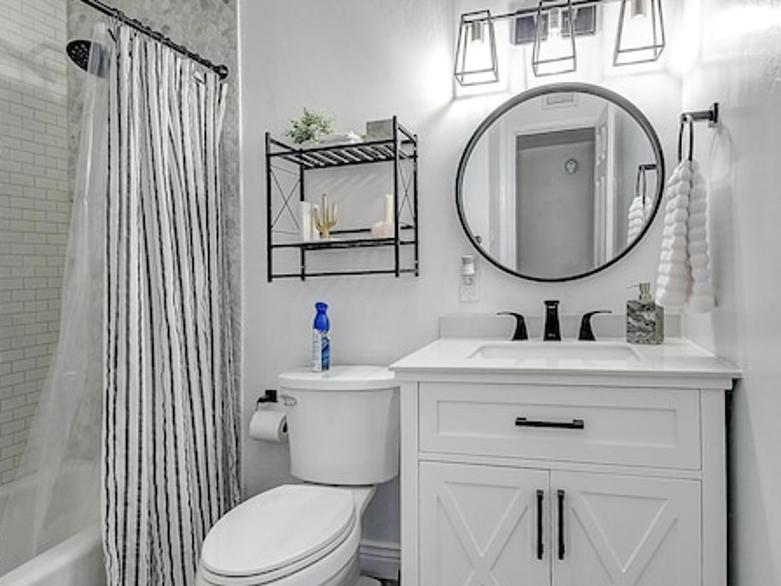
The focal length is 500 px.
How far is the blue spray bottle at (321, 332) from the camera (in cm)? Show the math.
Endpoints: (321, 302), (322, 371)
Real span ≈ 25.2 cm
Span in the image = √((322 − 321)² + (371 − 302)²) = 69 px
Distance from the camera = focal length × real span / span in the image = 500 × 25.2 / 69 = 182.6 cm
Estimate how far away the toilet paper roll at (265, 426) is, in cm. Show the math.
Endpoints: (248, 424), (286, 424)
Real span ≈ 14.2 cm
Span in the image = 286 − 248 = 38 px
Distance from the camera = focal length × real span / span in the image = 500 × 14.2 / 38 = 186.8 cm
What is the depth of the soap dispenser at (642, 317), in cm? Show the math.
Endpoints: (644, 282), (644, 344)
Real span ≈ 19.9 cm
Span in the image = 344 − 282 = 62 px
Distance from the camera = focal length × real span / span in the image = 500 × 19.9 / 62 = 160.5 cm
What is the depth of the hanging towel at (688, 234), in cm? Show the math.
Endpoints: (692, 159), (682, 308)
Real span ≈ 38.6 cm
Span in the image = √((692 − 682)² + (308 − 159)²) = 149 px
Distance from the camera = focal length × real span / span in the image = 500 × 38.6 / 149 = 129.5 cm
